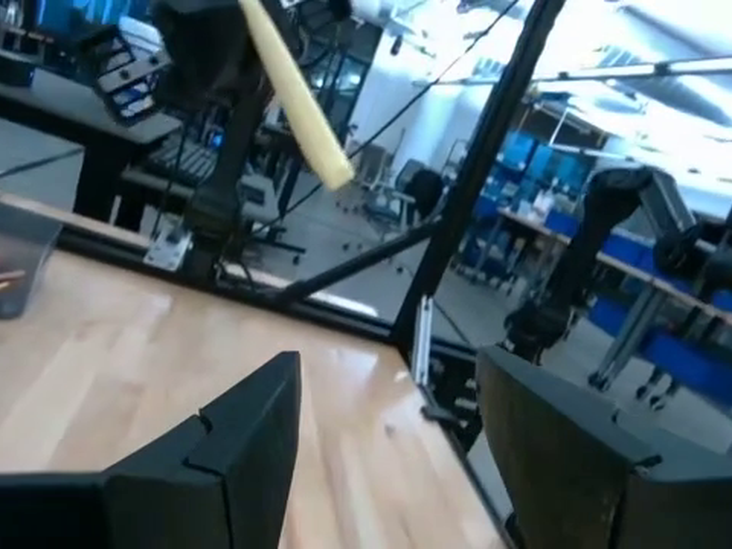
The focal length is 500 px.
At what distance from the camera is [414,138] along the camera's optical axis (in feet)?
15.973

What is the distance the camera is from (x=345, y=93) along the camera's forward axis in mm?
4662

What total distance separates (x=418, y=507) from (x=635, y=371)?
4166 mm

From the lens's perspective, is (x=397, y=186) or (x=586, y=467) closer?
(x=586, y=467)

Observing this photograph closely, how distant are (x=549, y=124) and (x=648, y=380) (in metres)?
2.612

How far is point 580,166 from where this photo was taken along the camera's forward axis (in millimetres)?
5098

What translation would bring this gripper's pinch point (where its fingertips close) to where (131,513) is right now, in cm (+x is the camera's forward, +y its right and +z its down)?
(-7.2, -2.3, -0.1)

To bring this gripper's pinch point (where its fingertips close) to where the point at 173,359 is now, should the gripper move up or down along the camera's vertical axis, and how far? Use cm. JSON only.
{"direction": "down", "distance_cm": 7.7}

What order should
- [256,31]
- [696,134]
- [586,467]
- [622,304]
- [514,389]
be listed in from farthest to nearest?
[696,134] > [622,304] > [256,31] > [514,389] > [586,467]

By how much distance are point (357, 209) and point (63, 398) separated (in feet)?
15.327

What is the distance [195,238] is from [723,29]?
4501 millimetres

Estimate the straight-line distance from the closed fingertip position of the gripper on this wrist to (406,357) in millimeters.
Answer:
735

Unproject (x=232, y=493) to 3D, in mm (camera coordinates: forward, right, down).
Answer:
(61, -17, 28)

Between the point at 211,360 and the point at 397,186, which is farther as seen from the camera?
the point at 397,186

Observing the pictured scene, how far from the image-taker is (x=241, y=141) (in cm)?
70.2

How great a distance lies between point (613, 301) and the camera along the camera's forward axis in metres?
4.118

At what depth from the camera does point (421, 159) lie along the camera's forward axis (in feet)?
16.069

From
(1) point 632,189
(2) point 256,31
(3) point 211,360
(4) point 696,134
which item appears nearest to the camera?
(2) point 256,31

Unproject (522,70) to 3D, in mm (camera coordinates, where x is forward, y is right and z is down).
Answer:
(749, 232, -304)

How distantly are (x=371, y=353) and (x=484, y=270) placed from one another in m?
4.830

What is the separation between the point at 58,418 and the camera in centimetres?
40.1

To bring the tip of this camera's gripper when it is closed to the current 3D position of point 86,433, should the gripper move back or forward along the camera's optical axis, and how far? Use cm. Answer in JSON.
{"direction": "forward", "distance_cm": 28.9}

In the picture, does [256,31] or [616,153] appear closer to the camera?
[256,31]

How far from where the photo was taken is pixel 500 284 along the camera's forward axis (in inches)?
209.89

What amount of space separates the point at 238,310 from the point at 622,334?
3.720m

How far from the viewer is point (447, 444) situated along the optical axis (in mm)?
622

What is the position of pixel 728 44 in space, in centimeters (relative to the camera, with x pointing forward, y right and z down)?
(378.0, 267.1, -169.8)
